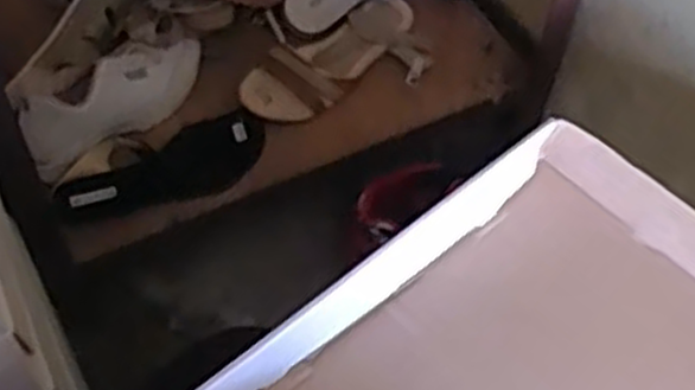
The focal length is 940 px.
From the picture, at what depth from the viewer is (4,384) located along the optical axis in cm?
55.7

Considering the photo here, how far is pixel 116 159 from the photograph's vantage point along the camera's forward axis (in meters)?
1.002

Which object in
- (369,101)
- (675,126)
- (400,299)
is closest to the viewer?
(400,299)

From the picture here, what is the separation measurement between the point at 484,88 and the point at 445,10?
0.388ft

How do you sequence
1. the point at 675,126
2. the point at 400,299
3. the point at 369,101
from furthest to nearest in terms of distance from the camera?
the point at 369,101 → the point at 675,126 → the point at 400,299

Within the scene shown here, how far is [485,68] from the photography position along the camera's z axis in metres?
1.118

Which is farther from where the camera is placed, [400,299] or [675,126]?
[675,126]

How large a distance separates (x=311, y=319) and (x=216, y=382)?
6.0 centimetres

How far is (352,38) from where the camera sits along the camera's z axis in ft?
3.611

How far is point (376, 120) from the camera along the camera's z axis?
42.45 inches

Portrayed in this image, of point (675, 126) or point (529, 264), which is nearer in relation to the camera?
point (529, 264)

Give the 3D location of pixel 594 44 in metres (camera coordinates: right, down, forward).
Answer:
(0.252, -0.156, 0.996)

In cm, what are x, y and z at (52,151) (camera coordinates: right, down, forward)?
(-30.5, -4.5, 94.5)

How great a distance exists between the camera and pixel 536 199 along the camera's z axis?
58.4 centimetres

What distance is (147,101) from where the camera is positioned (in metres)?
1.020

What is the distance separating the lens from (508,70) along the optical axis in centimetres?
112.4

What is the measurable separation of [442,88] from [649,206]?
1.781 feet

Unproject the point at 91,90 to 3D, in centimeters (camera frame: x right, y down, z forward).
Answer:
(-26.7, -10.9, 95.7)

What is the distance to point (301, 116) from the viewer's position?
3.456ft

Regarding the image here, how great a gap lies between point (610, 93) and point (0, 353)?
700 millimetres

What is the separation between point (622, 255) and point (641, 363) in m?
0.067

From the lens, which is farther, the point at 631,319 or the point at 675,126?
the point at 675,126

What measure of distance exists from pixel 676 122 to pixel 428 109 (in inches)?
10.58
